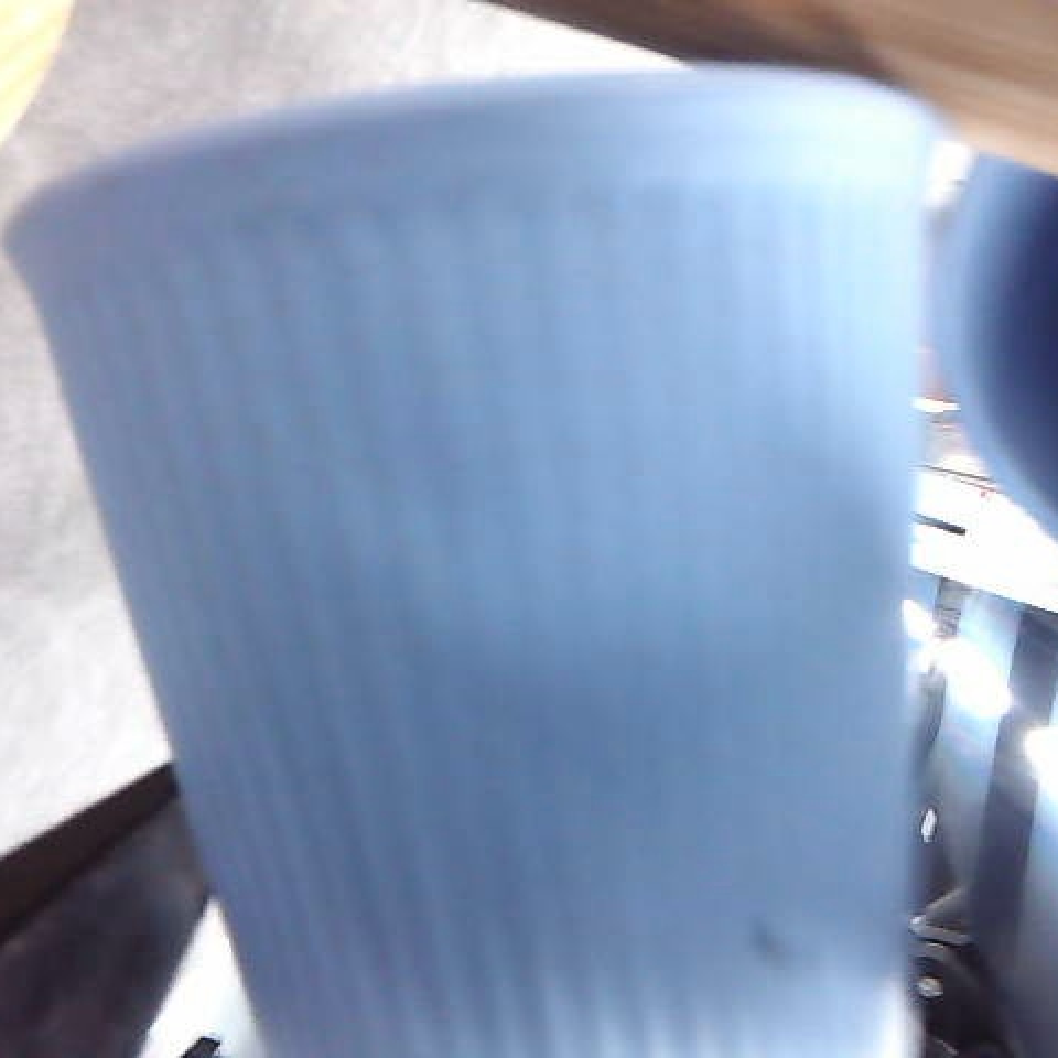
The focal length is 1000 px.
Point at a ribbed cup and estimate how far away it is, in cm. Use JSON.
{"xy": [514, 574], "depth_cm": 6.6}
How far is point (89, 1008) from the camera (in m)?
0.091
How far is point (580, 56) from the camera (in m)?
0.533
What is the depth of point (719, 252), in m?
0.063
